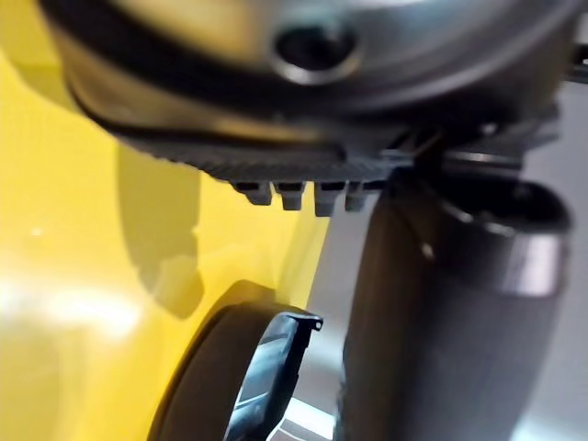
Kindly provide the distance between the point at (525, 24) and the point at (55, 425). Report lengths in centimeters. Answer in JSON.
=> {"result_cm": 16.4}
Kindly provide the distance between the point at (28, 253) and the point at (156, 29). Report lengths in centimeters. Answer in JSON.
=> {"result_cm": 7.2}
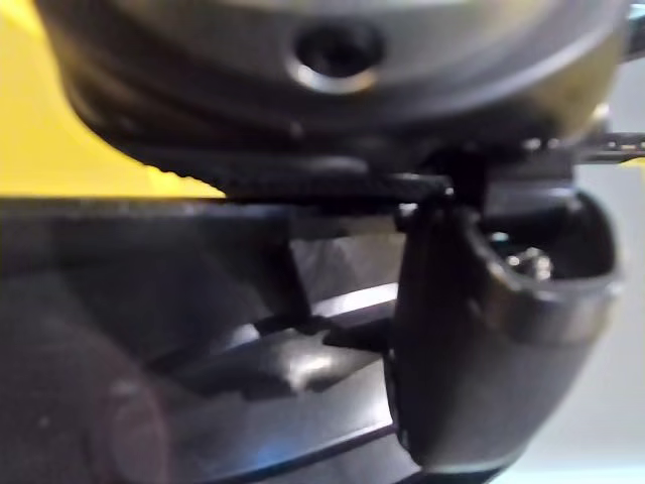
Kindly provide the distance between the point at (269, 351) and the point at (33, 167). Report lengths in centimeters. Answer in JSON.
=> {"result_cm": 13.5}
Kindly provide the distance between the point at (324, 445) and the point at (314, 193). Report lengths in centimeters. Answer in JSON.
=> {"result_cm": 8.4}
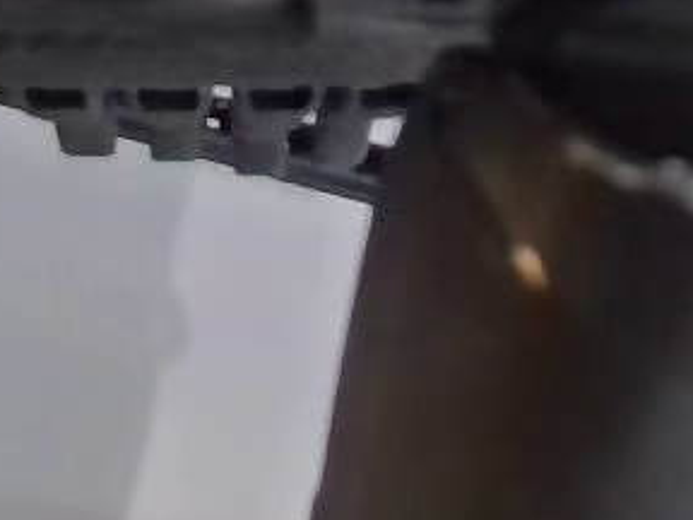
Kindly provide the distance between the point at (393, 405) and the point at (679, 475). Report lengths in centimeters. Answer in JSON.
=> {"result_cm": 2.1}
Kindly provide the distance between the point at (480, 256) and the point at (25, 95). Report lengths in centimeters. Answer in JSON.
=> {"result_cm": 7.6}
